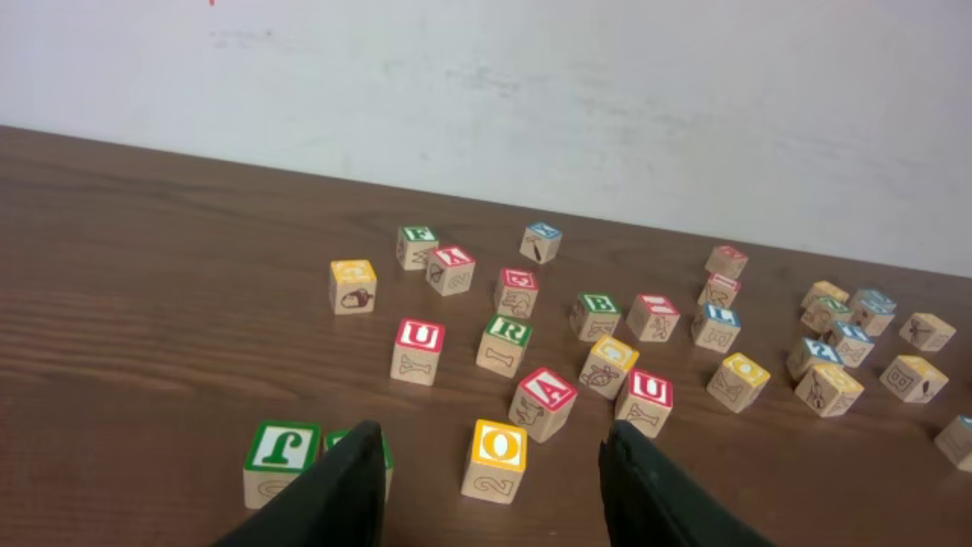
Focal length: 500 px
Q1. How much further along its pointing direction must the tool tip go to reach the level of the green-faced cube at x=508, y=333? Report lengths in cm.
A1. approximately 22.8 cm

Q2. Looking at the image, how far left or right of the fingertips is the green-faced cube at x=508, y=333? Report lengths in cm.
A2. right 1.4 cm

